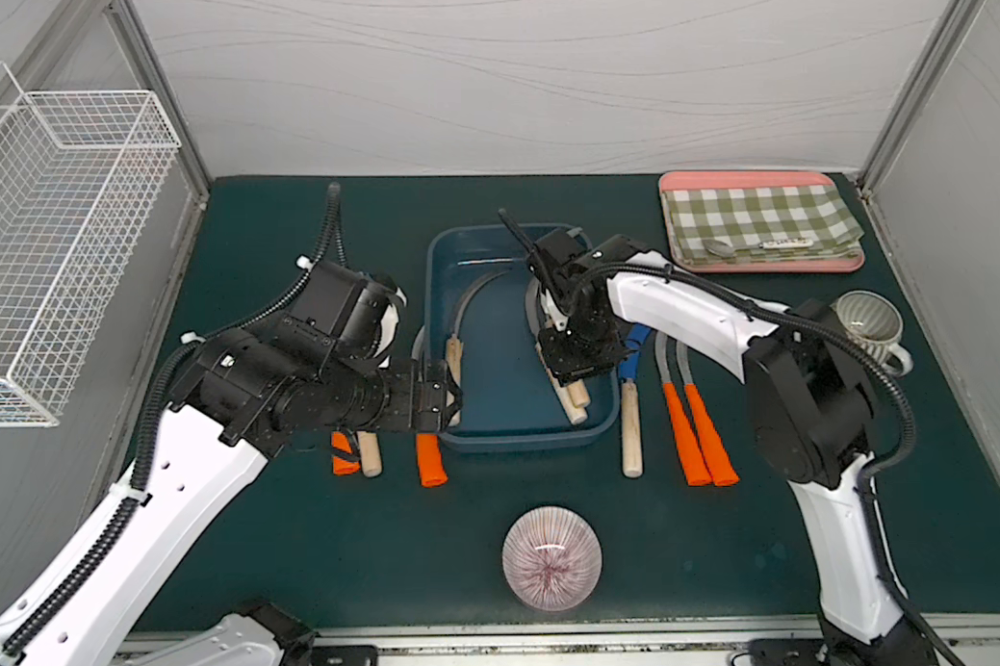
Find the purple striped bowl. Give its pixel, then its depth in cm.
(552, 556), 82.5 cm
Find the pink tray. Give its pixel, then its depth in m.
(671, 181), 1.215 m
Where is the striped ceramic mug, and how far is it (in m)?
(873, 320), 1.025 m
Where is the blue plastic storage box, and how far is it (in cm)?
(480, 296), 107.9 cm
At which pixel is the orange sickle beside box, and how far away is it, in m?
(431, 466), 0.895 m
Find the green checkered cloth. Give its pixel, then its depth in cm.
(732, 225), 116.8 cm
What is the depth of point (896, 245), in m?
1.216
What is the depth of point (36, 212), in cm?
76.2
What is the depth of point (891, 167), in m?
1.222
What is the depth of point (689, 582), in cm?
82.3
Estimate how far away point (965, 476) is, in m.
0.966
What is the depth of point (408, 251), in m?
1.050
